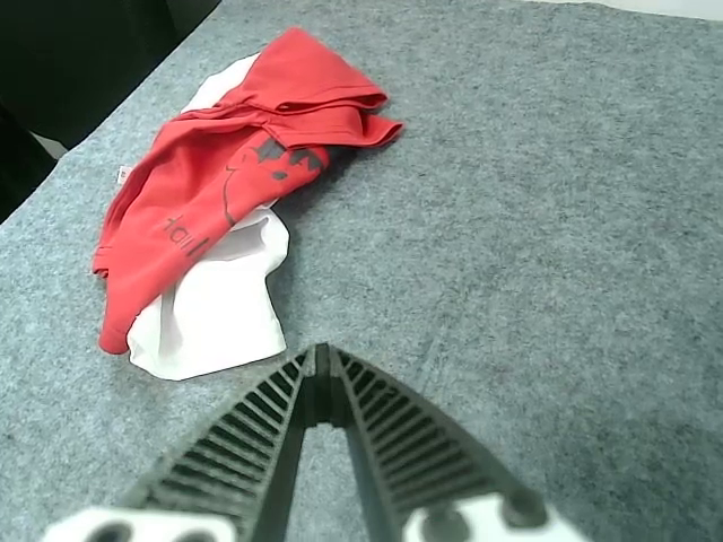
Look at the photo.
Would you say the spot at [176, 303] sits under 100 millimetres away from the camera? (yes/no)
no
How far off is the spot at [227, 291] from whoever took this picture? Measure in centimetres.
approximately 31.7 centimetres
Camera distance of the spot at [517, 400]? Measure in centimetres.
approximately 27.7 centimetres
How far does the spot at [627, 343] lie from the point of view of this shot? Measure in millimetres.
approximately 284 millimetres
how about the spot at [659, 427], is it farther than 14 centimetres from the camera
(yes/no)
yes
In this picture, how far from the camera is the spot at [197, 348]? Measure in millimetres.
approximately 317 millimetres
